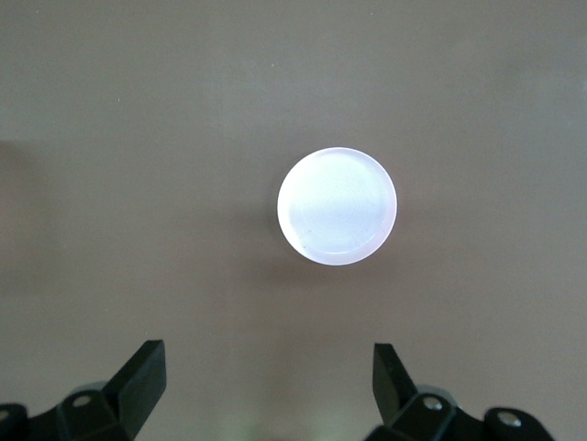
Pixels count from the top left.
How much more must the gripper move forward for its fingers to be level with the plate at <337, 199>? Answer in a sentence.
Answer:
Along the gripper's pointing direction, the plate at <337, 199> lies ahead of the fingertips by 41 centimeters.
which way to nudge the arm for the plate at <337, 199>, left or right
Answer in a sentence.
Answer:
The side of the gripper that the plate at <337, 199> is on is the right.
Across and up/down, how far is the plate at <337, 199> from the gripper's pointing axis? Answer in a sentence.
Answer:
In the end effector's frame, pointing the fingers straight at the plate at <337, 199> calls for a shift of 8 centimeters to the right and 5 centimeters up.
